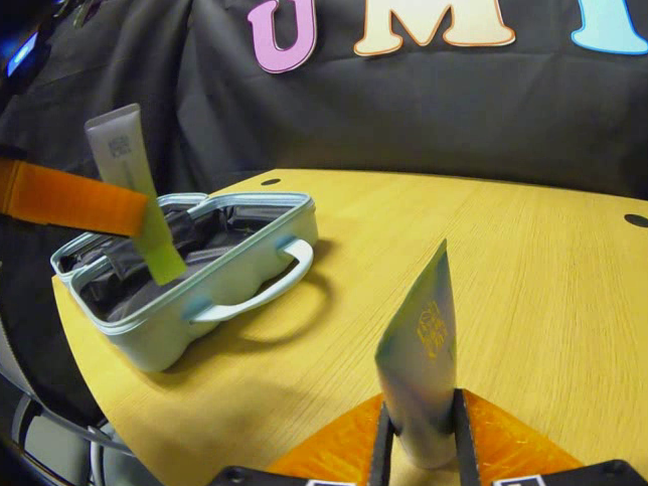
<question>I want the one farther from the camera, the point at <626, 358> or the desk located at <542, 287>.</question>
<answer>The desk located at <542, 287>.</answer>
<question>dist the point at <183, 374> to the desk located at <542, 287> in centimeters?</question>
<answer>39.2 centimeters.</answer>
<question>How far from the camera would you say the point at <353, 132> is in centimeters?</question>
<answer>76.2 centimeters.</answer>
